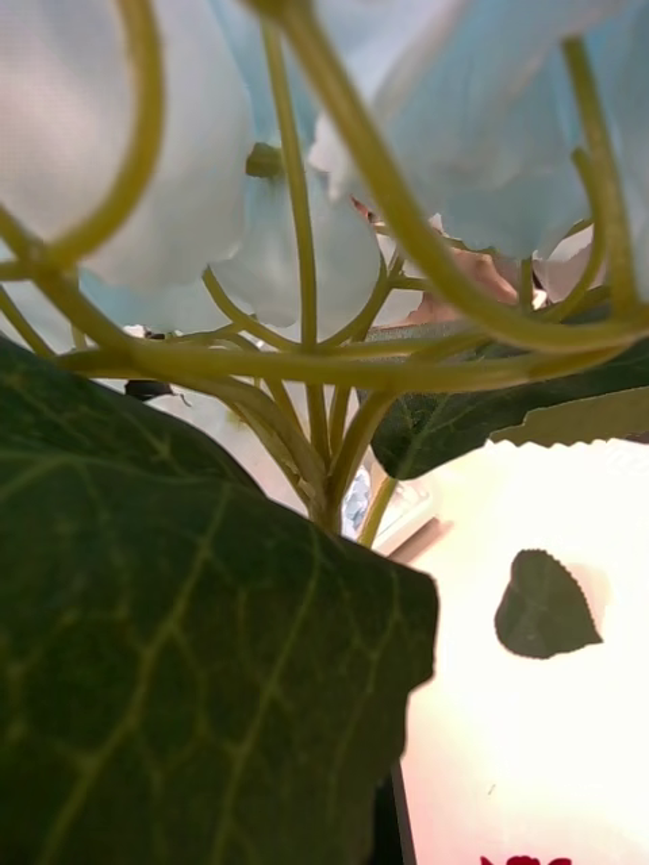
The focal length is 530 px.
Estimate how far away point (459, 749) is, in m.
0.405
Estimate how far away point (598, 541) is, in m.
0.482
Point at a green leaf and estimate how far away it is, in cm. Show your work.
Position in the image: (540, 608)
Edges: (516, 554), (556, 653)
Span in the image = √((556 − 516)² + (653 − 554)²) = 107 px
Actual span ≈ 8.9 cm
Depth = focal length × actual span / span in the image = 530 × 8.9 / 107 = 44.1 cm
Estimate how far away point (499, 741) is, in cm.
38.9
